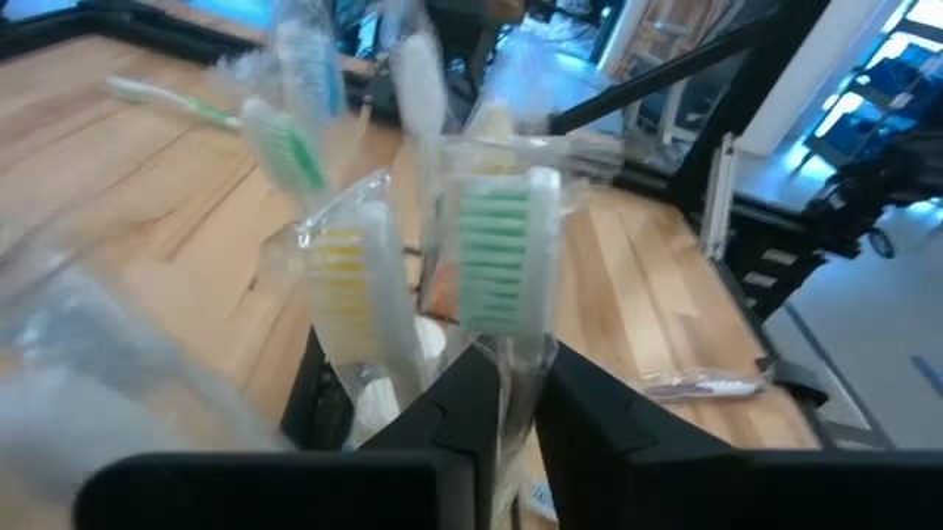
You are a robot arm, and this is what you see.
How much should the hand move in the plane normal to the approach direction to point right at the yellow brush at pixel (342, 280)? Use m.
left 0.033, then up 0.025

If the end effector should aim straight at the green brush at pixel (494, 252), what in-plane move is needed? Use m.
left 0.007, then up 0.030

